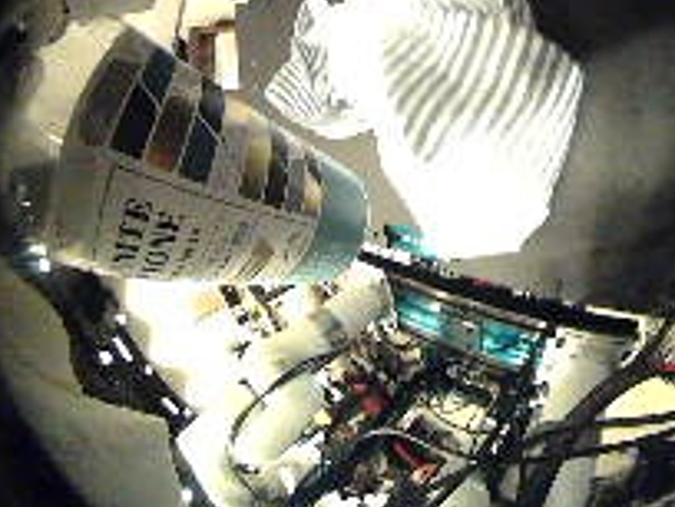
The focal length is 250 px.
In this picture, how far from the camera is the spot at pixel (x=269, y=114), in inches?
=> Approx. 20.6in
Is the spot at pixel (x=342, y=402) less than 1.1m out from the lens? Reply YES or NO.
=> NO
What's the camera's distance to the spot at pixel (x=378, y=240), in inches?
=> Approx. 15.3in
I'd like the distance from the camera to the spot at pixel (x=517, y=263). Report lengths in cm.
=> Approx. 21.5cm
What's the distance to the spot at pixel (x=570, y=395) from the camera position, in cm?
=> Approx. 26.3cm
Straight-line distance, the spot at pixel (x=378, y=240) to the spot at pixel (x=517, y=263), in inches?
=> Approx. 8.4in
